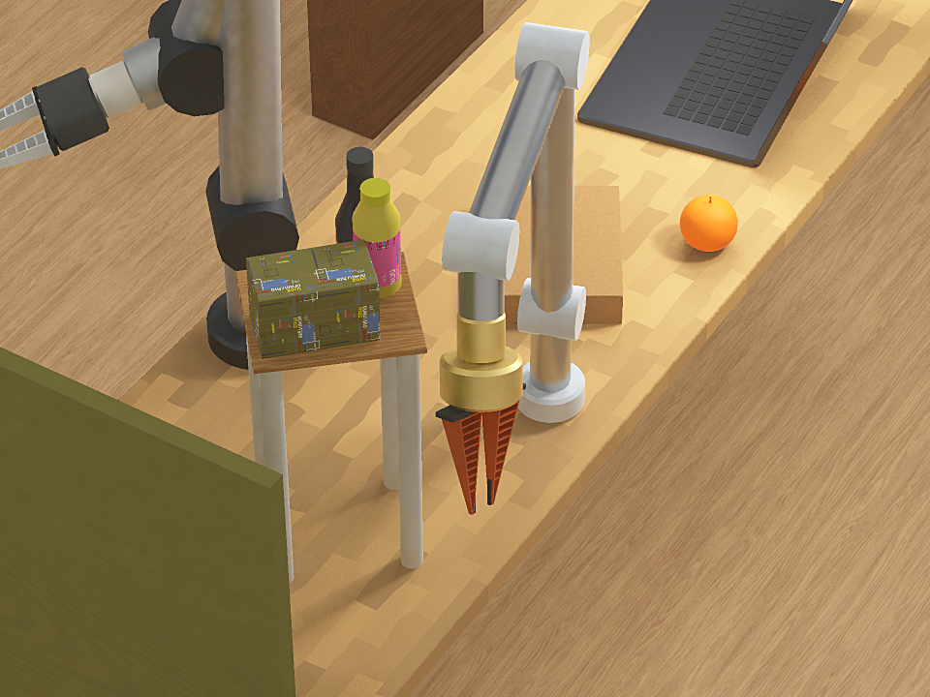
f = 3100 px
Q: distance between the laptop at <713, 74> and the bottle at <380, 233> in m? Tell me briefly. -> 0.94 meters or so.
What's the distance to the laptop at <713, 74> from the camera position in m? Tell me briefly. -> Roughly 3.89 meters.
Which is the closer of the two, the box at <313, 298> or the point at <658, 58>? Tell me briefly. -> the box at <313, 298>
how far away is the box at <313, 298> from the point at <265, 85>
Use m. Tell me briefly. -> 0.35 meters or so.
I'd like the distance from the camera to the point at <618, 453>. Use m. Tell me briefly. -> Around 4.59 meters.
